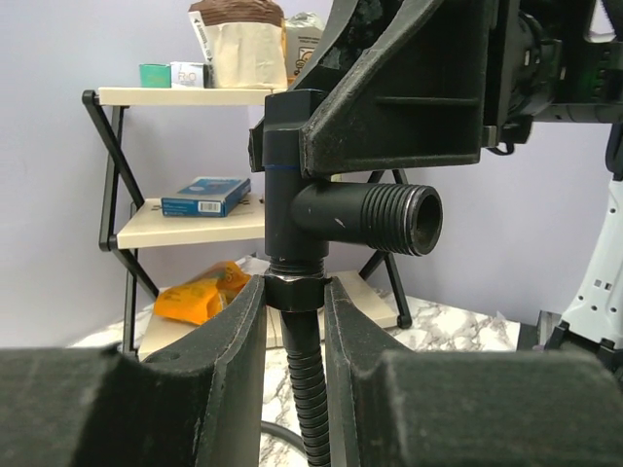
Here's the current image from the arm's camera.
3D distance between pixel (489,263) and the threaded side port at (401,220) (millimetres)	794
distance from pixel (176,259) to the black ribbed hose at (309,394) (millimetres)	774
farther target (pixel (331,288), the threaded side port at (401,220))	pixel (331,288)
the blue box at (205,195) / pixel (329,174) distance (millimetres)	601
larger camera distance the black ribbed hose at (309,394) or pixel (160,227)	pixel (160,227)
d(pixel (459,163), pixel (102,309)) (millimetres)	781
